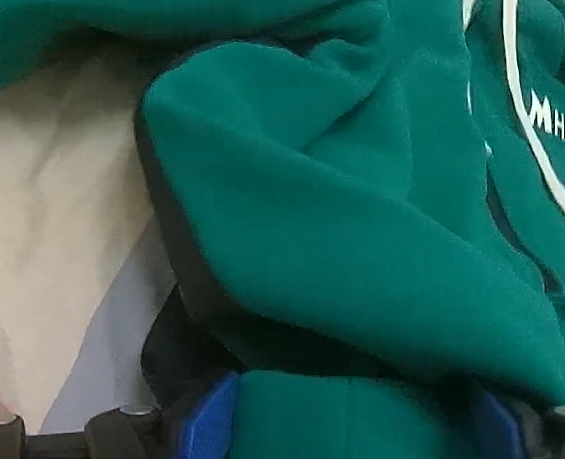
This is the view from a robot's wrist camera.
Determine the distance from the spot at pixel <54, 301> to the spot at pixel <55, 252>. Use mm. 22
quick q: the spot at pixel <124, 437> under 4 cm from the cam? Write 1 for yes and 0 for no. 0
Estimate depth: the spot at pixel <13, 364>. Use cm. 19.2
